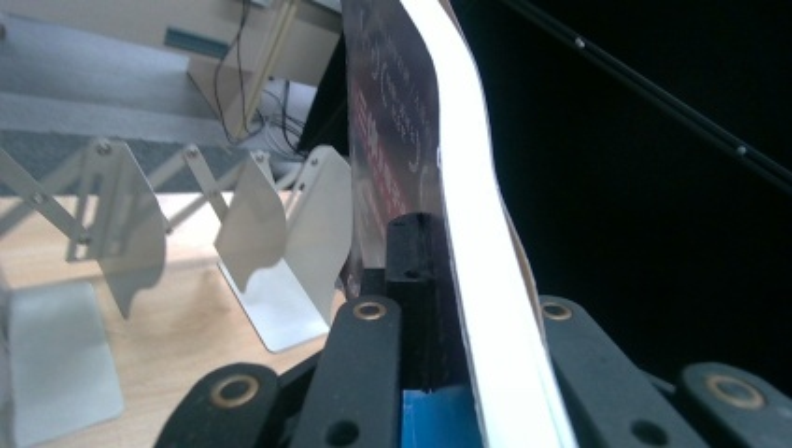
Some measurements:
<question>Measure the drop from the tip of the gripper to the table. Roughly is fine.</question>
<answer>The drop is 0.31 metres.</answer>
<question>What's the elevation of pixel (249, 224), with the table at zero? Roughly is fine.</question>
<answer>Its height is 0.09 metres.</answer>
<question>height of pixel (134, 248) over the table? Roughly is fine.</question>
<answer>Its height is 0.09 metres.</answer>
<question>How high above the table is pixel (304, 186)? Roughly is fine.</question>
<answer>Its height is 0.11 metres.</answer>
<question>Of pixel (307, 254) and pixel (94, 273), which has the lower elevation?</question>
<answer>It's pixel (94, 273).</answer>
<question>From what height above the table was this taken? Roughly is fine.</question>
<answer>The camera is at 0.36 metres.</answer>
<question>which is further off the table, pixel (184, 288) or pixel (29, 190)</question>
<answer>Pixel (29, 190) is higher.</answer>
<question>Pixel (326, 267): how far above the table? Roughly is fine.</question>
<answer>Its height is 0.06 metres.</answer>
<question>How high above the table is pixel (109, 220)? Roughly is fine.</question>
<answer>Its height is 0.08 metres.</answer>
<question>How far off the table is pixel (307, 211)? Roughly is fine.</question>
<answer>Its height is 0.09 metres.</answer>
